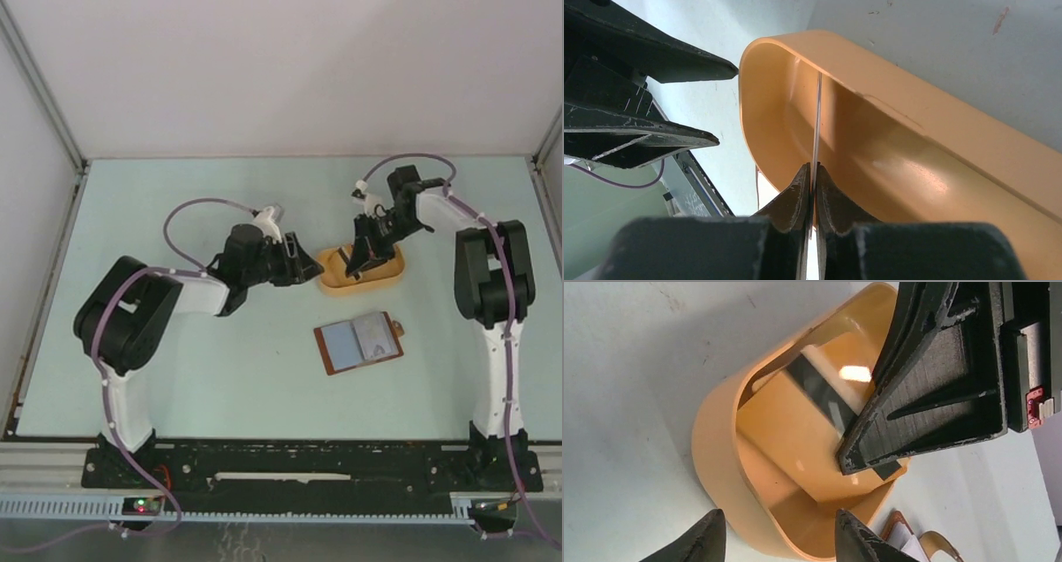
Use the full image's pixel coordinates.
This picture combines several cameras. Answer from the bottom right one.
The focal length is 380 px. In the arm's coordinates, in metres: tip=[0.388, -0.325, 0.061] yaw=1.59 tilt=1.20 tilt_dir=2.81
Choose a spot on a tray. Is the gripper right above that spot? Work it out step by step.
Tray: pixel (711, 454)
Going straight down, the gripper lands at: (764, 518)
Gap right in the image ≈ -0.016 m
Gap up in the image ≈ 0.027 m
Image right, in the arm's axes = (cos(yaw), sin(yaw)) = (cos(1.59), sin(1.59)) = (-0.019, 1.000)
Image up, in the arm's axes = (-sin(yaw), cos(yaw)) = (-1.000, -0.019)
Move = gap right × image right + gap up × image up = -0.016 × (-0.019, 1.000) + 0.027 × (-1.000, -0.019) = (-0.027, -0.017) m
Goal = tip + move = (0.388, -0.325) + (-0.027, -0.017) = (0.361, -0.342) m
Length of the move = √((-0.027)² + (-0.017)²) = 0.032 m
Lined up (within 0.02 m)? 0.032 ≥ 0.02, so no
